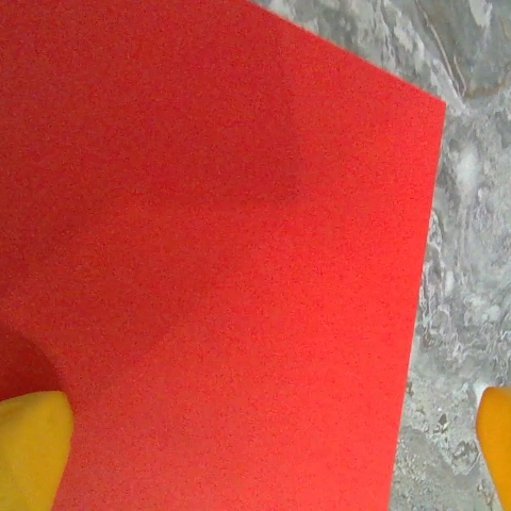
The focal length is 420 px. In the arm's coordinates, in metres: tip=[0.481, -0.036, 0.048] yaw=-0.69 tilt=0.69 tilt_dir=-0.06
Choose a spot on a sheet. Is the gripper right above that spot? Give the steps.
Sheet: pixel (186, 246)
Where the gripper would land: (215, 376)
Gap right in the picture ~ -0.009 m
Gap up in the picture ~ 0.036 m
Picture right, in the arm's axes = (cos(yaw), sin(yaw)) = (cos(-0.69), sin(-0.69)) = (0.771, -0.637)
Picture up, in the arm's axes = (-sin(yaw), cos(yaw)) = (0.637, 0.771)
Move = gap right * picture right + gap up * picture up = -0.009 * (0.771, -0.637) + 0.036 * (0.637, 0.771) = (0.016, 0.033) m
Goal = tip + move = (0.481, -0.036) + (0.016, 0.033) = (0.497, -0.003) m
Length of the move = sqrt(0.016**2 + 0.033**2) = 0.037 m
Lined up (within 0.02 m)? 0.037 >= 0.02, so no
